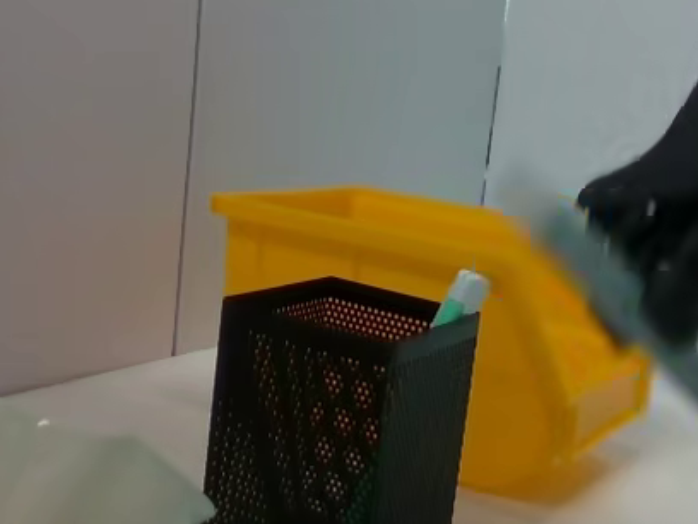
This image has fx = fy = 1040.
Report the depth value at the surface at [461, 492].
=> approx. 509 mm
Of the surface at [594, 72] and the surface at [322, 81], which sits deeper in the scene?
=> the surface at [594, 72]
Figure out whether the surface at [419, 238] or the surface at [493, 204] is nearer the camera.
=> the surface at [419, 238]
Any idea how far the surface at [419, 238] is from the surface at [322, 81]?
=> approx. 294 mm
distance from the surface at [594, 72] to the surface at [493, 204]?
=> approx. 156 mm
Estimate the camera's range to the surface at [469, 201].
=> approx. 978 mm
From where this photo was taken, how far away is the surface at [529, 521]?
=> approx. 483 mm
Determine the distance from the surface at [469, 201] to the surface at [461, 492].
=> approx. 502 mm
